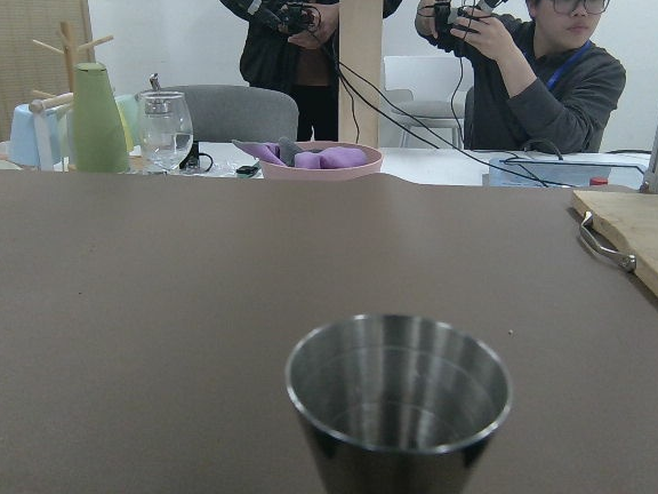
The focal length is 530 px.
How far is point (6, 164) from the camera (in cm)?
86.3
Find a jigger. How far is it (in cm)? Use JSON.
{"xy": [396, 401], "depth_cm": 13.5}
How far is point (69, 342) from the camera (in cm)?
32.6
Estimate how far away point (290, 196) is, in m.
0.612
